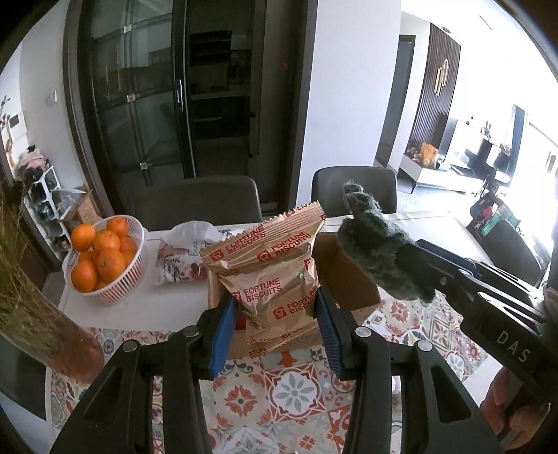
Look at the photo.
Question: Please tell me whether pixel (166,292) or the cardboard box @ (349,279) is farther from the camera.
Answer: Pixel (166,292).

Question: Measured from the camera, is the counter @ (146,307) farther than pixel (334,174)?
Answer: Nope.

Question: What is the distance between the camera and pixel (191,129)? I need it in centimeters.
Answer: 119.6 cm.

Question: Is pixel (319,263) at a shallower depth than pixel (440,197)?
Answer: Yep.

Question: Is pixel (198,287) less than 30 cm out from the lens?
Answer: Nope.

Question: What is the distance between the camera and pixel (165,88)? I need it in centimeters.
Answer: 92.7 cm.

